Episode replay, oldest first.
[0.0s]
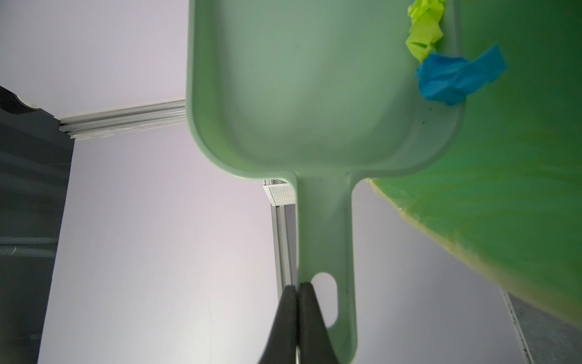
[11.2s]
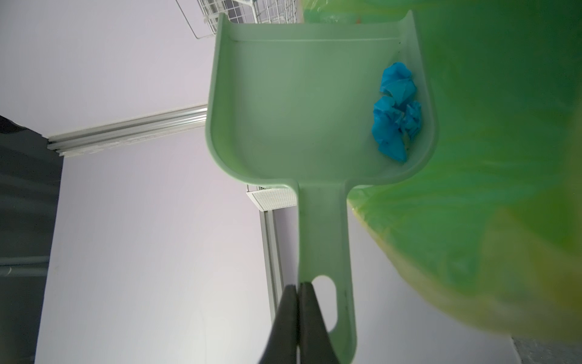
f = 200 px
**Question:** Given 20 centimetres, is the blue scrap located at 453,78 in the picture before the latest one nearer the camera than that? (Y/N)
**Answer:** Y.

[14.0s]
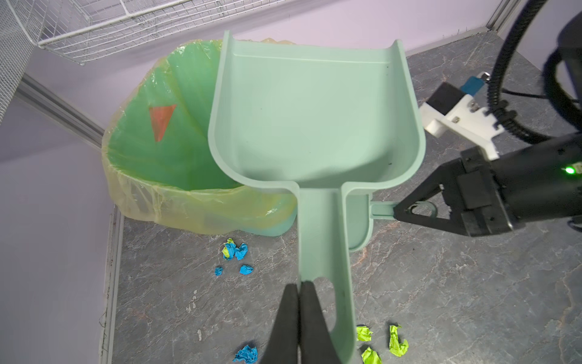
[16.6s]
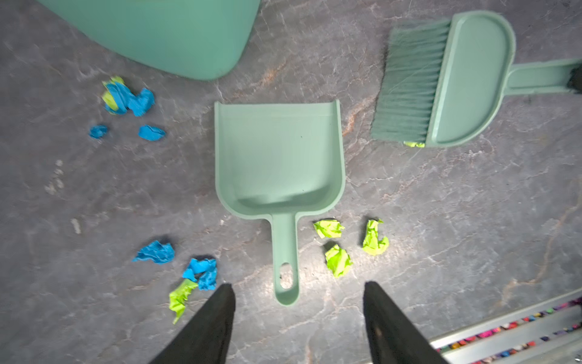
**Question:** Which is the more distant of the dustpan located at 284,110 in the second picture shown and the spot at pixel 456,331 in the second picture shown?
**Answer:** the spot at pixel 456,331 in the second picture shown

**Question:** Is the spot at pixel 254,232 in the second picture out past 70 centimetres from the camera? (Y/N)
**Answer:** N.

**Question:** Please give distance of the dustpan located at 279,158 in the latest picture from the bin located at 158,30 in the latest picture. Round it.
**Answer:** About 15 centimetres apart.

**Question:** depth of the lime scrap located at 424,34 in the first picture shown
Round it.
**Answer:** 11 centimetres, roughly.

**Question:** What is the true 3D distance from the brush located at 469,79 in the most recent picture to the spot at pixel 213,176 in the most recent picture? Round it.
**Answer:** Close to 28 centimetres.

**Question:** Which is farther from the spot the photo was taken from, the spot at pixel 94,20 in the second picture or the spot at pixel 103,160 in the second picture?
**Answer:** I'd go with the spot at pixel 103,160 in the second picture.

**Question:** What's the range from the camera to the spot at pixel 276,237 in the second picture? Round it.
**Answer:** Approximately 45 centimetres.

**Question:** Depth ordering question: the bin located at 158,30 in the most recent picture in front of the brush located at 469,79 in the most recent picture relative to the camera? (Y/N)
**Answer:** Y.

